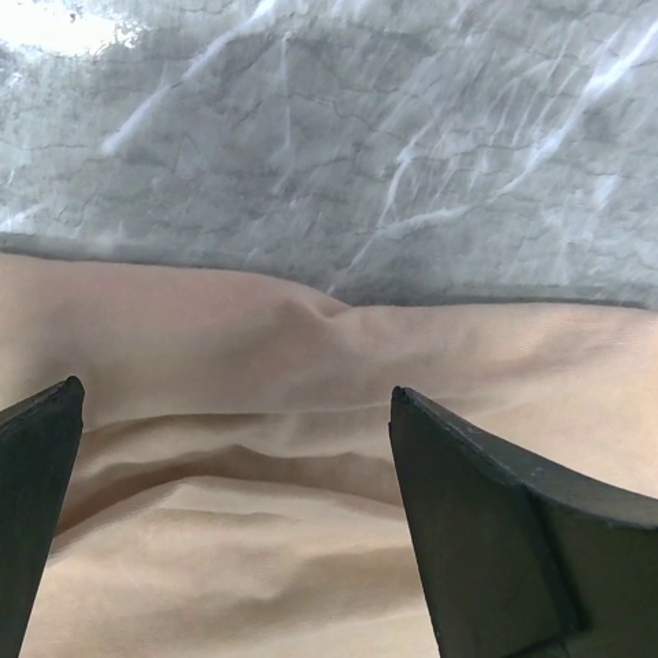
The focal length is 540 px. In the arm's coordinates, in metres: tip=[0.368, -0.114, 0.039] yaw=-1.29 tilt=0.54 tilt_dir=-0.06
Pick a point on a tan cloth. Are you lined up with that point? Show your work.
Tan cloth: pixel (232, 527)
Where the gripper would land: (222, 358)
Error right in the image ≈ 0.003 m
Error up in the image ≈ -0.070 m
Image right, in the arm's axes = (cos(yaw), sin(yaw)) = (cos(-1.29), sin(-1.29)) = (0.277, -0.961)
Image up, in the arm's axes = (-sin(yaw), cos(yaw)) = (0.961, 0.277)
Move = error right × image right + error up × image up = 0.003 × (0.277, -0.961) + (-0.070) × (0.961, 0.277) = (-0.066, -0.022) m
Target = tip + move = (0.368, -0.114) + (-0.066, -0.022) = (0.302, -0.136) m
Length of the move = √((-0.066)² + (-0.022)²) = 0.070 m
Lined up (within 0.02 m)? 0.070 ≥ 0.02, so no
